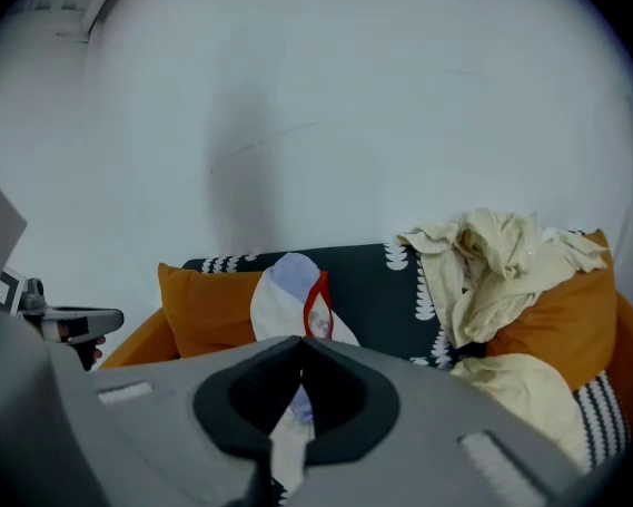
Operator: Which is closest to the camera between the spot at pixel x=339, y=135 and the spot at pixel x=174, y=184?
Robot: the spot at pixel x=339, y=135
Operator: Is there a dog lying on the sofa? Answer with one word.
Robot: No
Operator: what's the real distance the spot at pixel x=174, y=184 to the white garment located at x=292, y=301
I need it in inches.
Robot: 23 inches
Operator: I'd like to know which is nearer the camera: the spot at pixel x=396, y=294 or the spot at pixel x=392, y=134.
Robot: the spot at pixel x=392, y=134
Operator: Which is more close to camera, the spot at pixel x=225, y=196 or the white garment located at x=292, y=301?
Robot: the white garment located at x=292, y=301
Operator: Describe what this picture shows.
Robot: A grey gripper with dark jaws is in front of a sofa with orange cushions, a dark patterned cover and some crumpled pale cloths, against a plain white wall.
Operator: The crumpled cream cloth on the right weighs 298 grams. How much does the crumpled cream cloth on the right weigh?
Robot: 298 grams
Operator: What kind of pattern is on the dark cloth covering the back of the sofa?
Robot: White leaf-like shapes
